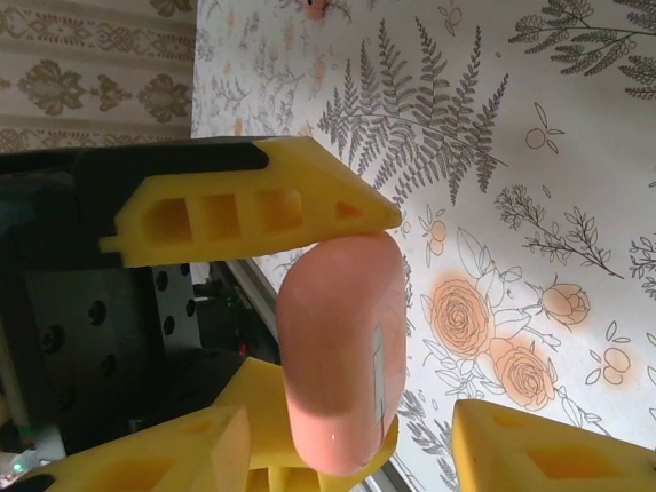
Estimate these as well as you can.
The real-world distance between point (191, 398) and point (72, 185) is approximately 7.6 cm.
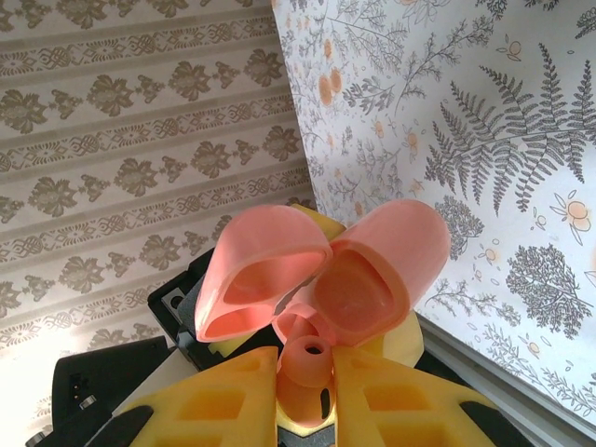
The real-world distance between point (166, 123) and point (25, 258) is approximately 32.9 cm.
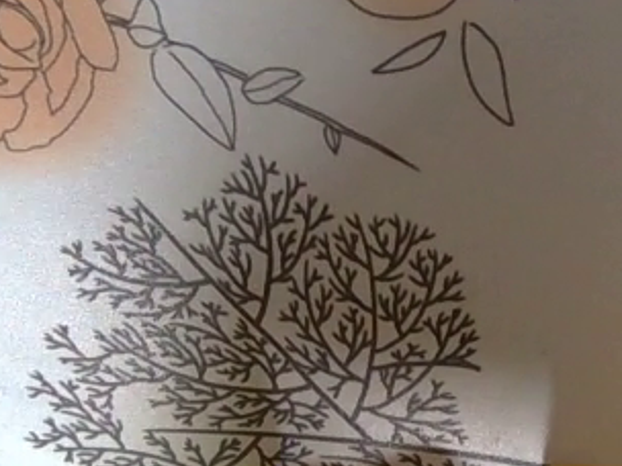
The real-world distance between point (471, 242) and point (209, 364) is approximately 3.3 cm.
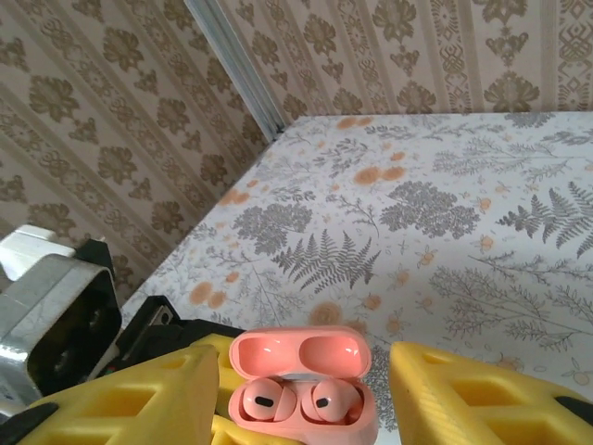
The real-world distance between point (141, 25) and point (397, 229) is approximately 56.1 cm.
